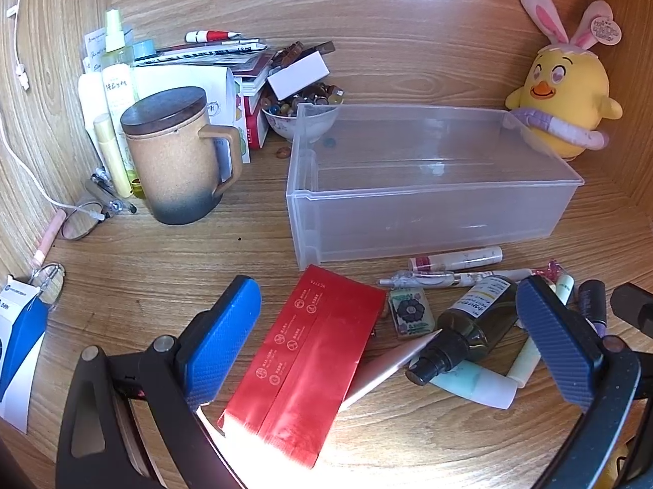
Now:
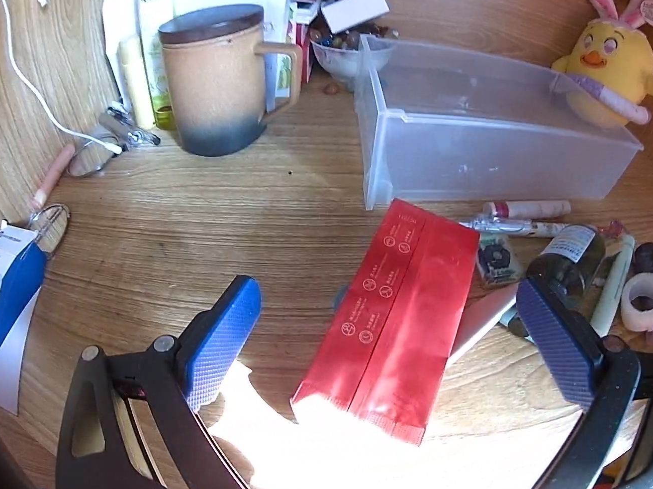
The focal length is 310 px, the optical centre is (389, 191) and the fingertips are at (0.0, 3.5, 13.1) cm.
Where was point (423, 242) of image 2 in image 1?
[329, 303]
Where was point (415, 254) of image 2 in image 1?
[321, 314]
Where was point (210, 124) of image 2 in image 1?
[171, 200]
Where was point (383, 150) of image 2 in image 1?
[302, 223]
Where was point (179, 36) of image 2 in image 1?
[135, 129]
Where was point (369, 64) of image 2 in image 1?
[295, 140]
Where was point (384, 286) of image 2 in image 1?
[291, 341]
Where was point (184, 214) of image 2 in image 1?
[155, 276]
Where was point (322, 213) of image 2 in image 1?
[263, 275]
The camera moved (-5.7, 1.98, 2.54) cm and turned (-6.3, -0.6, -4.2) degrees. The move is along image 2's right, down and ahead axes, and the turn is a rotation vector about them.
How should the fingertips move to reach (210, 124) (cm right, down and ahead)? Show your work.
Same point in image 1: (171, 200)
Lens distortion: too large to triangulate
Depth ≈ 20.8 cm
Right of the camera ≈ -13.8 cm
Down from the camera ≈ -5.2 cm
From the fingertips = (right, down, depth) - fingertips = (-13.8, -5.2, 20.8) - (0.0, 3.5, 13.1) = (-13.8, -8.7, 7.7) cm
Would the fingertips close on that exact spot? no
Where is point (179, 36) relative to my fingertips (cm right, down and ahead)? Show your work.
Same point in image 1: (135, 129)
Lens distortion: too large to triangulate
Depth ≈ 15.7 cm
Right of the camera ≈ -14.5 cm
Down from the camera ≈ -10.6 cm
From the fingertips = (right, down, depth) - fingertips = (-14.5, -10.6, 15.7) - (0.0, 3.5, 13.1) = (-14.5, -14.1, 2.6) cm
Would the fingertips close on that exact spot? no
